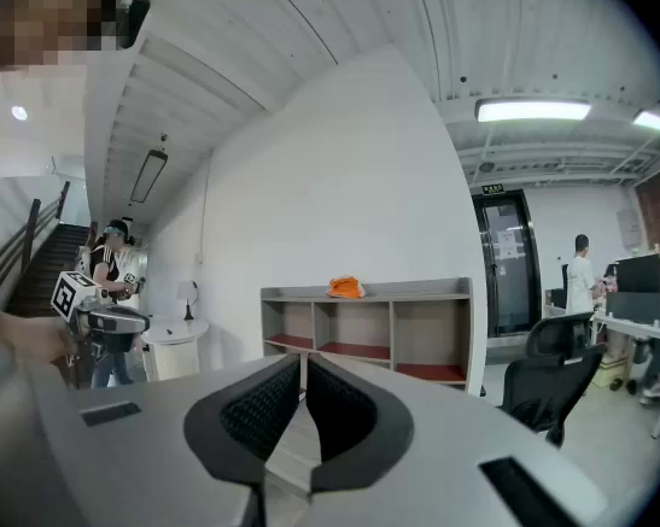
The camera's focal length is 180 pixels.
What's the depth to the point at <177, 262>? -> The estimated depth of the point at <177, 262> from the camera is 6.0 feet.
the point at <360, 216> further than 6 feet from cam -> nope
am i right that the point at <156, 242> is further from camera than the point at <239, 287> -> yep
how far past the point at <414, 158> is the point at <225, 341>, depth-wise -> Subtracting the depth of the point at <414, 158> from that of the point at <225, 341> gives 1.6 feet.
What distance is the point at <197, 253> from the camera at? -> In this image, the depth of the point at <197, 253> is roughly 5.0 feet.
